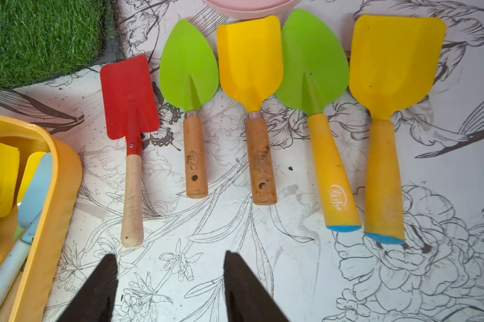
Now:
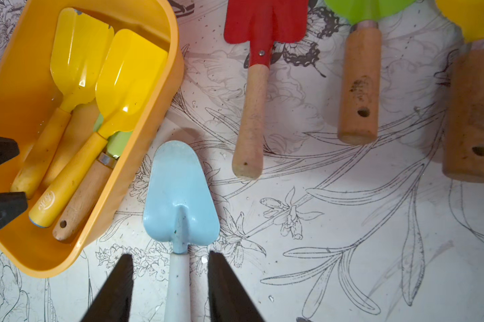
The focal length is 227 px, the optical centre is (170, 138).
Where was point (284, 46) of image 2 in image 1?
[150, 134]
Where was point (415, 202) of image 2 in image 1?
[254, 225]
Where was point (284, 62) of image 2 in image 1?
[152, 145]
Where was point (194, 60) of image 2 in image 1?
[91, 157]
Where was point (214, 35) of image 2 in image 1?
[102, 135]
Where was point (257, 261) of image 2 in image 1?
[167, 310]
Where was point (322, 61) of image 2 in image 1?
[176, 139]
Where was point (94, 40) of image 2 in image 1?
[4, 161]
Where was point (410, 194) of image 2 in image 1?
[250, 220]
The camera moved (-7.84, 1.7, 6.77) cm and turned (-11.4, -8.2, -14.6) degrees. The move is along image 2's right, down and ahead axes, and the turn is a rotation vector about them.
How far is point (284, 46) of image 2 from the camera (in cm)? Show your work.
Match in image 1: (150, 134)
Lens distortion: small, but non-square pixels can throw off triangulation
Estimated depth ≈ 20.2 cm
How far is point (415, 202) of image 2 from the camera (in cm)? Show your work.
Match in image 1: (254, 225)
Lens distortion: small, but non-square pixels can throw off triangulation
Estimated depth ≈ 16.6 cm
